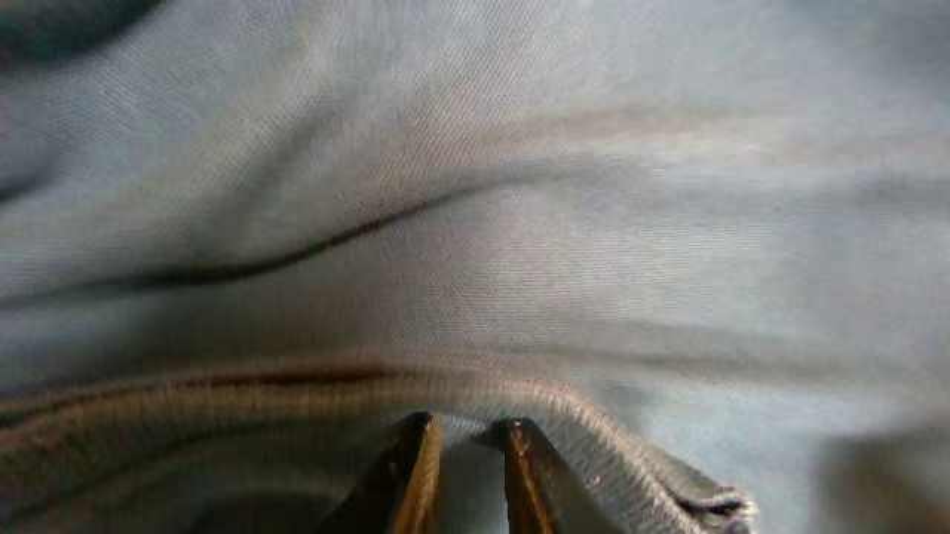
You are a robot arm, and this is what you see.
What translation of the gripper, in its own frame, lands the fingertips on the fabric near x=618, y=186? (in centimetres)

3.8 cm to the right, then 3.6 cm up, then 5.3 cm forward

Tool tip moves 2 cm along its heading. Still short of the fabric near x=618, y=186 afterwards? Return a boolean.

true

